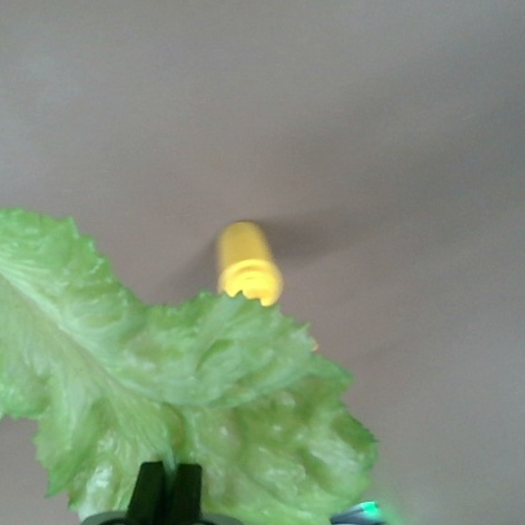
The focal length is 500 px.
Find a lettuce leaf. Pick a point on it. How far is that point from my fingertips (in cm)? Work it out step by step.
Where the fingertips would meet: pixel (173, 494), depth: about 16.4 cm
Lettuce leaf: pixel (137, 382), depth: about 15.1 cm
Ahead = object depth - fingertip depth = 15.1 - 16.4 = -1.3 cm
Right of the fingertips: about -1.0 cm
Down from the fingertips: about -3.9 cm
Straight-line distance = sqrt(ahead^2 + right^2 + down^2) = sqrt((-1.3)^2 + (-1.0)^2 + (-3.9)^2) = 4.2 cm
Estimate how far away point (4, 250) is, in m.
0.14
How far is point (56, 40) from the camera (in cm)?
46.5
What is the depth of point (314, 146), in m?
0.51
